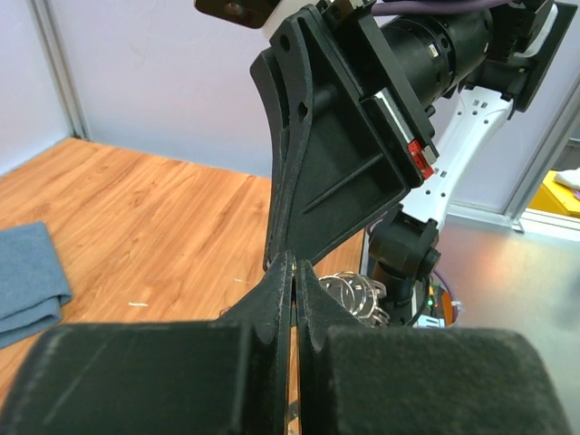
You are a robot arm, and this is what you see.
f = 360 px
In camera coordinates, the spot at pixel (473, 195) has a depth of 74.7 cm.
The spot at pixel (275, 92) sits 18.2 cm from the camera.
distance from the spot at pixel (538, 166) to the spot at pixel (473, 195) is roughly 12.7 cm
